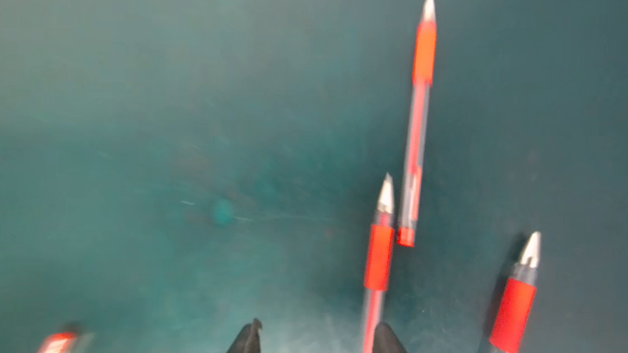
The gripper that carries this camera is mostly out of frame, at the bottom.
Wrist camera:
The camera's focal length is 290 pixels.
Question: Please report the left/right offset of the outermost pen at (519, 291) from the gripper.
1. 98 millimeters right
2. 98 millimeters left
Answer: 1

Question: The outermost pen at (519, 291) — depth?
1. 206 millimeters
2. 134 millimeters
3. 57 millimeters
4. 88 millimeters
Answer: 2

